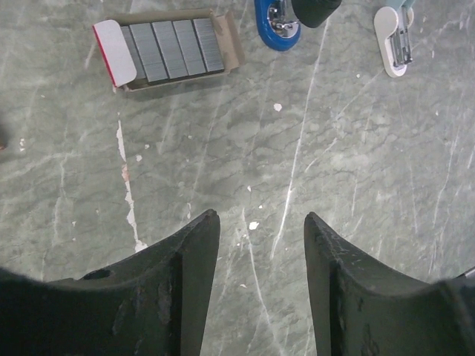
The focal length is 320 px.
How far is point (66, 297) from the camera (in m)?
0.042
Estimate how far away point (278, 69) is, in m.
0.254
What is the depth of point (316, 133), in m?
0.277
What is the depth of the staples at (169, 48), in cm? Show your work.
Actual size ~ 3.5 cm
Edge pixels: (161, 22), (179, 76)
Size in the image = sqrt((179 - 161)**2 + (76 - 22)**2) = 57 px
Distance = focal length * actual size / size in the image = 320 * 3.5 / 57 = 19.6 cm
